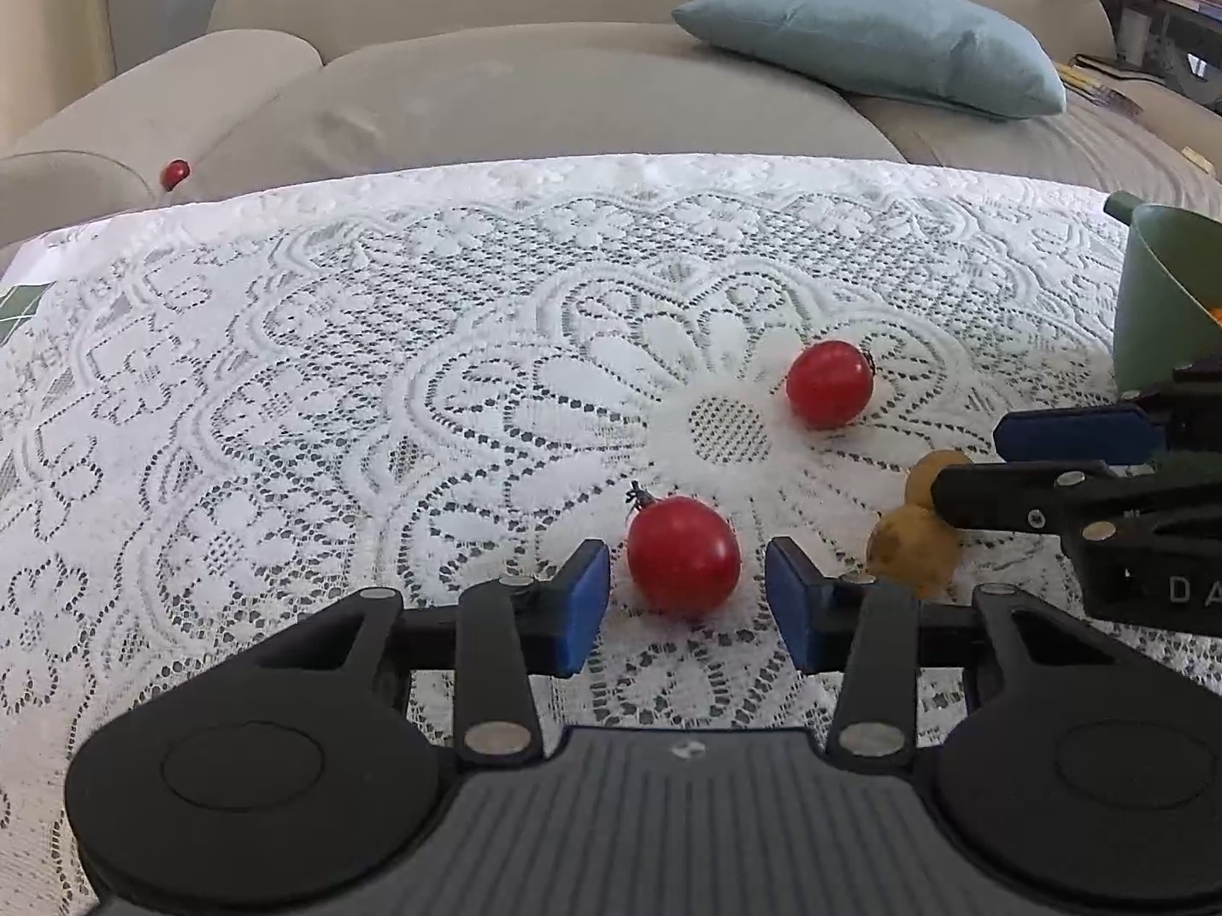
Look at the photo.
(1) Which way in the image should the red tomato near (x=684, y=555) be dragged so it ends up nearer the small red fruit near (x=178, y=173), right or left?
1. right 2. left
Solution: 2
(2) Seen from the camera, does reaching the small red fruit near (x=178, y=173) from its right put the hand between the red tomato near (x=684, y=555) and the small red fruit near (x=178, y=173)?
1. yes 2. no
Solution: 1
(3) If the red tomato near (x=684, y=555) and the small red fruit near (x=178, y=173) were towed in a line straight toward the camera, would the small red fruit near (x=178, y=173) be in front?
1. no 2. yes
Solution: 1
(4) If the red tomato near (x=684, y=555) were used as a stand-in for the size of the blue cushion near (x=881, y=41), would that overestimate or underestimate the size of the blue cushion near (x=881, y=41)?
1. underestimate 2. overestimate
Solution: 1
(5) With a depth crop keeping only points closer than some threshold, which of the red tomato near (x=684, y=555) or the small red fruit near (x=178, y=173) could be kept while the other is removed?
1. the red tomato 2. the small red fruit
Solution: 1
